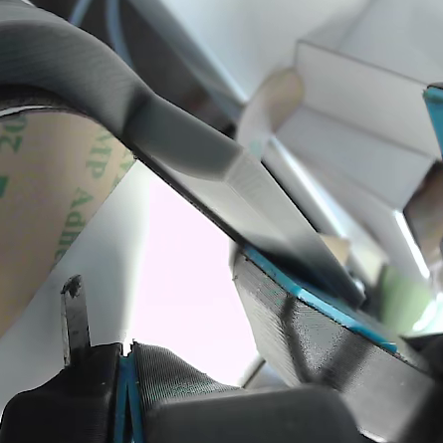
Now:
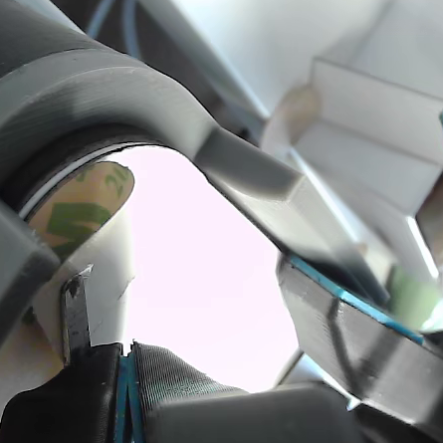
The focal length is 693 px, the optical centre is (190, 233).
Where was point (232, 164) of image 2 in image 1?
[164, 136]
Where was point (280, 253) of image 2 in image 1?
[233, 243]
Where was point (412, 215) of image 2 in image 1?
[400, 210]
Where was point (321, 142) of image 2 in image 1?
[304, 131]
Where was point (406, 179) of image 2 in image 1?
[395, 171]
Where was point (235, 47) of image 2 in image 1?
[210, 25]
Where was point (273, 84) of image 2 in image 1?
[252, 66]
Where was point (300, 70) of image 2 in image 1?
[282, 52]
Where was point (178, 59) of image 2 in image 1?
[147, 36]
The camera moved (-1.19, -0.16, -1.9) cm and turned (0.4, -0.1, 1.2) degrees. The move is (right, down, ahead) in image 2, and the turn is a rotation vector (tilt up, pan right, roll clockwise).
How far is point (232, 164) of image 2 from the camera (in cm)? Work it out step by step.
Match in image 1: (164, 136)
Lens distortion: small
With the camera's turn undone = (164, 136) rotated by (-0.4, 0.1, -1.2) degrees = (163, 141)
Shift in x = 163 - 232 = -69 px
Pixels from centre = 163 - 190 = -27 px
Depth = (focal length * move right - pixels from centre * move ahead) / shift = (693 * (-1.19) - (-27) * (-1.9)) / (-69) = (-824.67 - 51.3) / (-69) = -875.97 / (-69) = 12.7 cm
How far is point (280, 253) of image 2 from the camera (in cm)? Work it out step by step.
Match in image 1: (233, 243)
Lens distortion: small
With the camera's turn undone = (233, 243) rotated by (-0.4, 0.1, -1.2) degrees = (234, 247)
Shift in x = 234 - 280 = -46 px
Pixels from centre = 234 - 190 = 44 px
Depth = (focal length * move right - pixels from centre * move ahead) / shift = (693 * (-1.19) - 44 * (-1.9)) / (-46) = (-824.67 - (-83.6)) / (-46) = -741.07 / (-46) = 16.1 cm
